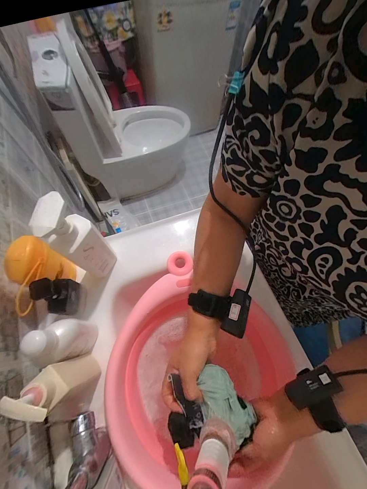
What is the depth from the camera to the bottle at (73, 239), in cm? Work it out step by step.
Edge pixels: (36, 204), (111, 271)
Actual span across the view ~ 18.6 cm
Apparent span = sqrt((111 - 36)**2 + (271 - 204)**2) = 101 px
Focal length ~ 210 px
Distance = focal length * actual span / apparent span = 210 * 18.6 / 101 = 38.7 cm
